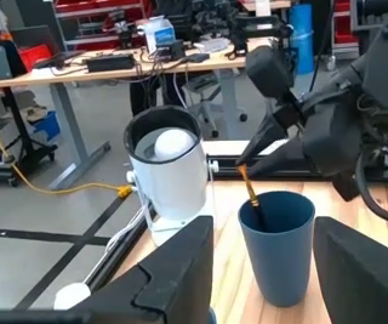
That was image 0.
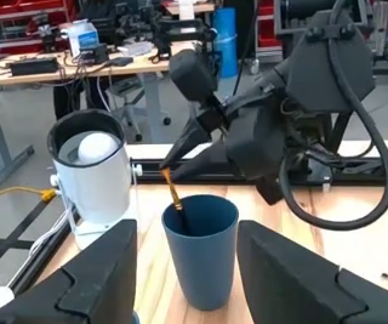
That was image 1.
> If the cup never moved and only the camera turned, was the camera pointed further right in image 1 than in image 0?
Yes.
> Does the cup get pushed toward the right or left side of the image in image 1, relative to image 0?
Left.
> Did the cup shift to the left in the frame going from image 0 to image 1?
Yes.
